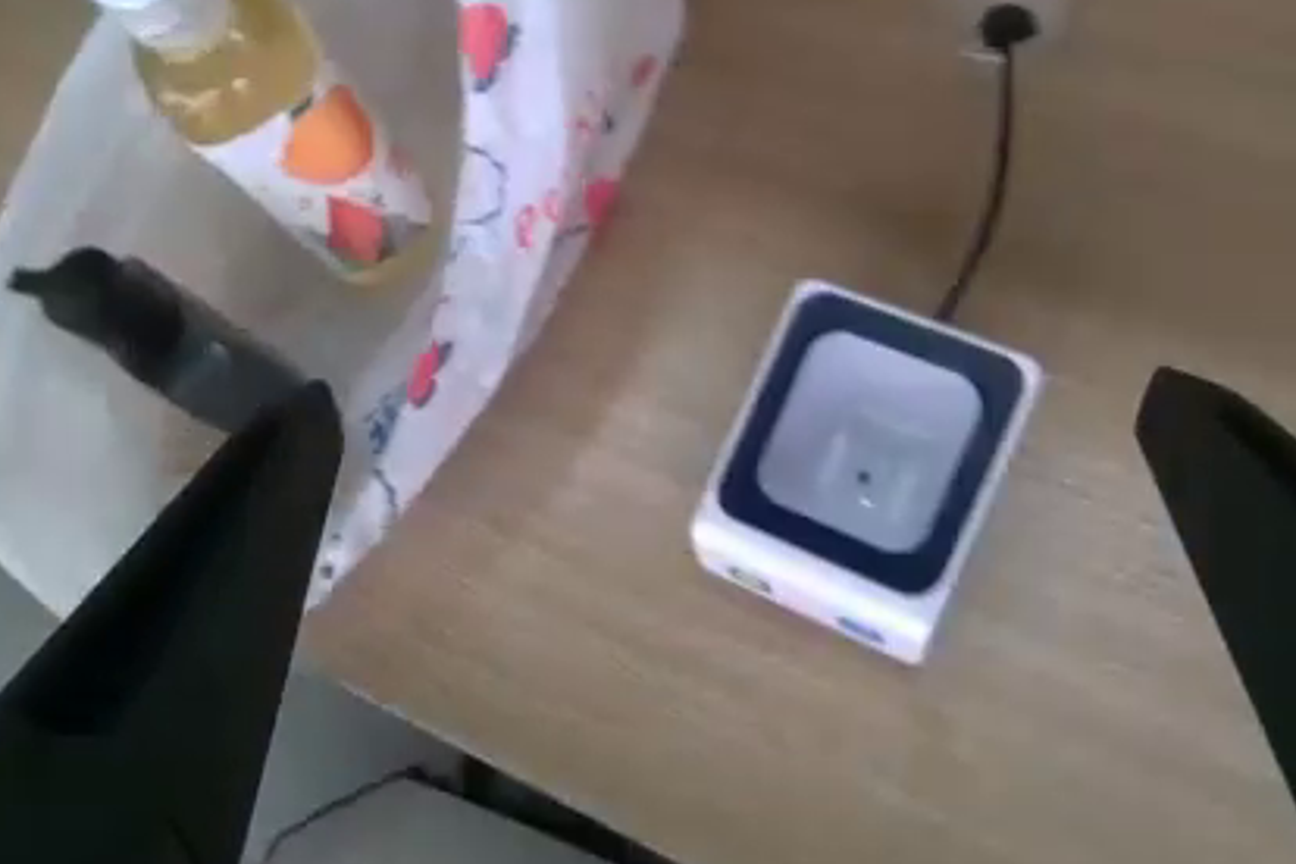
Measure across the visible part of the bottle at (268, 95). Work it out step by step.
Physical span ≈ 5.9 cm
Edges: (208, 156), (318, 45)
Span in the image = √((318 − 208)² + (156 − 45)²) = 156 px
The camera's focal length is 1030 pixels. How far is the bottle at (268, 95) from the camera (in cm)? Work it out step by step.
Distance = focal length × physical span ÷ span in the image = 1030 × 5.9 ÷ 156 = 39.0 cm
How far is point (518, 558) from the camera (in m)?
0.440
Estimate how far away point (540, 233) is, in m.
0.400
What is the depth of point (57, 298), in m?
0.359
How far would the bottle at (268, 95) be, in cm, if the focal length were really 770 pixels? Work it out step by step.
Distance = focal length × physical span ÷ span in the image = 770 × 5.9 ÷ 156 = 29.1 cm
